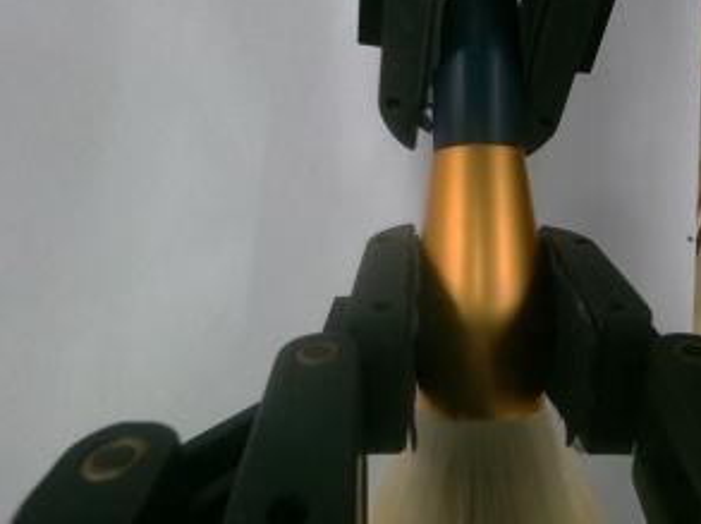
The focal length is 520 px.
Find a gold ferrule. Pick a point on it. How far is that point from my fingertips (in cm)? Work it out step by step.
Where the fingertips would meet: at (473, 271), depth: about 11.4 cm
Gold ferrule: at (482, 350), depth: about 7.3 cm
Ahead = object depth - fingertip depth = 7.3 - 11.4 = -4.1 cm
Right of the fingertips: about -0.2 cm
Down from the fingertips: about 0.8 cm
Total distance = sqrt(ahead^2 + right^2 + down^2) = sqrt((-4.1)^2 + (-0.2)^2 + 0.8^2) = 4.2 cm
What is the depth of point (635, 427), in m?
0.068
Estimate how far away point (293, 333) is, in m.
0.148
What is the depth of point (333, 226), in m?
0.154
